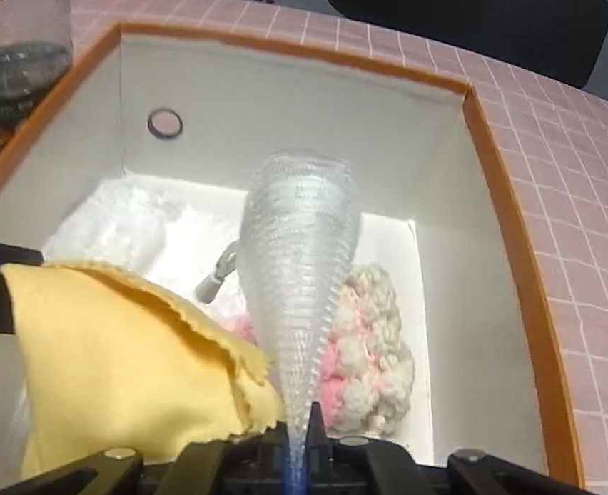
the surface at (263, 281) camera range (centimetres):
14.3
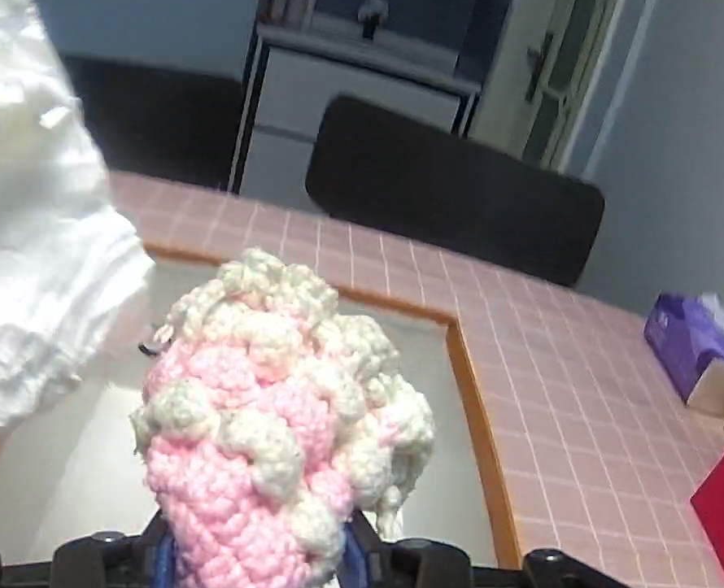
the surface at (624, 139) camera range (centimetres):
107.1
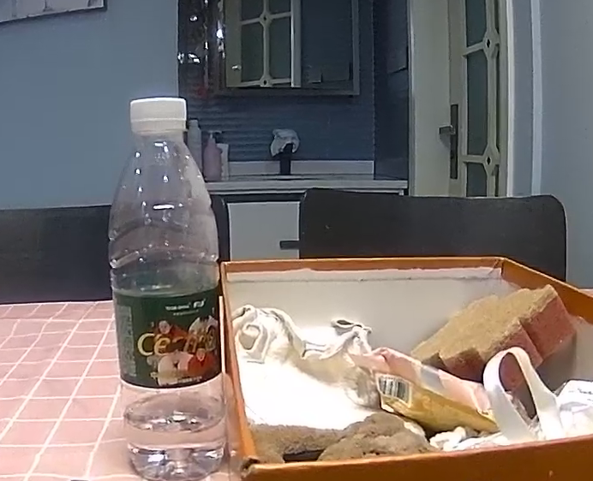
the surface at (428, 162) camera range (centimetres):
216.7
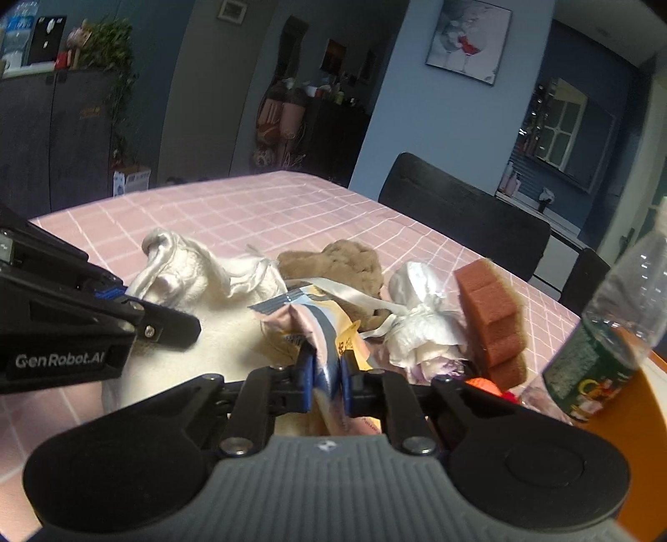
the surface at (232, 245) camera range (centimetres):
33.7
